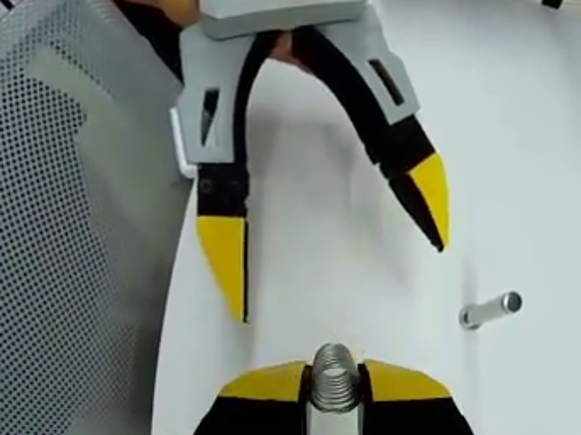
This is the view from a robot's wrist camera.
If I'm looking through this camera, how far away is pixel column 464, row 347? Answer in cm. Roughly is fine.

Its depth is about 20 cm.

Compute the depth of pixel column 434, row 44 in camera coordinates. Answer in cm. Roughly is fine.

Its depth is about 32 cm.

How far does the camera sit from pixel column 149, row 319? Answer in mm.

Depth: 249 mm.

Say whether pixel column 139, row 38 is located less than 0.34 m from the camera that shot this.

Yep

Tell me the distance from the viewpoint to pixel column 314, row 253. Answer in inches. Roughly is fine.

The camera is 9 in from pixel column 314, row 253.

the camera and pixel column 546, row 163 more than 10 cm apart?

Yep

